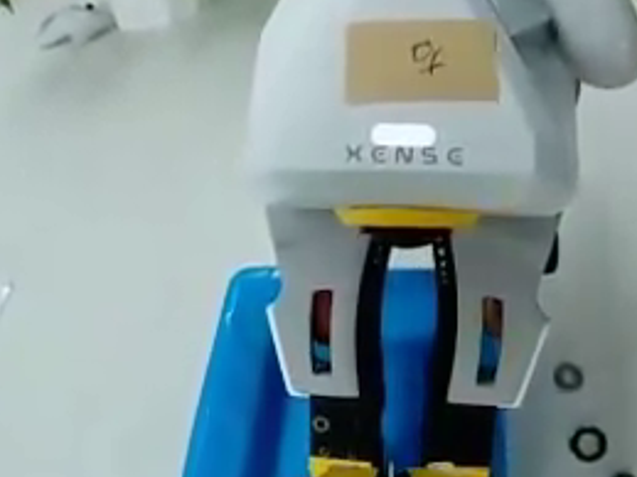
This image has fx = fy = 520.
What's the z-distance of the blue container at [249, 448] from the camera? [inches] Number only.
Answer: 8.7
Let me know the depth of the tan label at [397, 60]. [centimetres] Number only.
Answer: 8.5
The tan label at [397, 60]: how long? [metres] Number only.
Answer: 0.025
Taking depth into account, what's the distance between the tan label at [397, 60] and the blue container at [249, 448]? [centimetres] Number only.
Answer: 19.8
